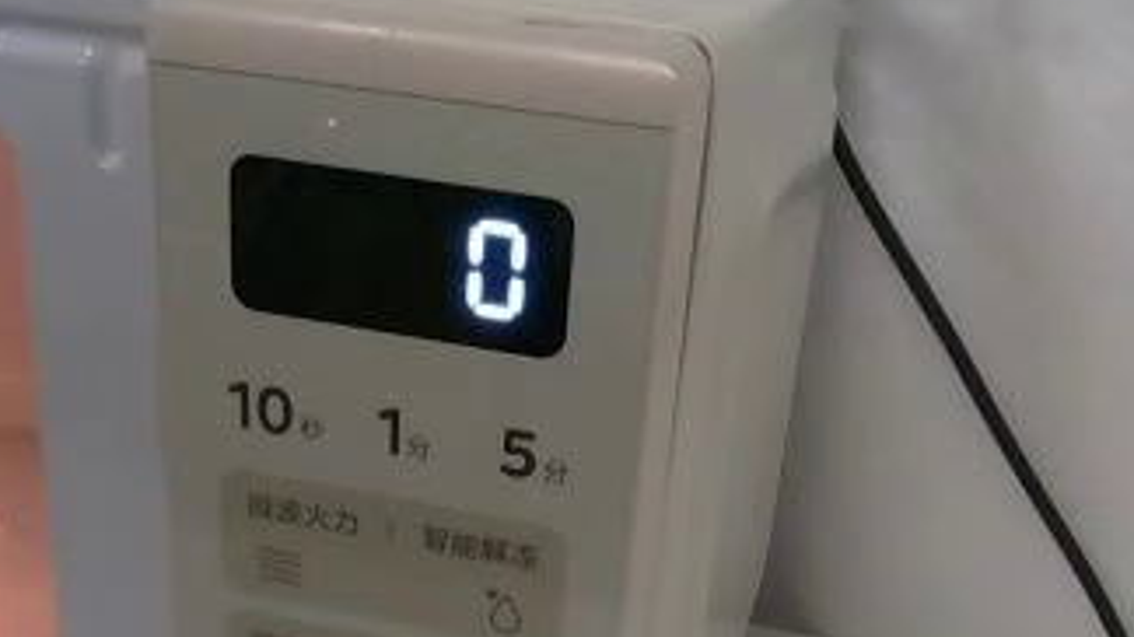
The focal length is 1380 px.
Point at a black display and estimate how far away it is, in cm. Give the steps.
Position in the image: (337, 246)
Edge pixels: (234, 231), (569, 281)
Span in the image = √((569 - 234)² + (281 - 231)²) = 339 px
Physical span ≈ 5.2 cm
Depth = focal length × physical span / span in the image = 1380 × 5.2 / 339 = 21.2 cm
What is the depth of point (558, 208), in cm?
19.5
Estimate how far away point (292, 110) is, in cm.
19.7
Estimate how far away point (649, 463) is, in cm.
21.0
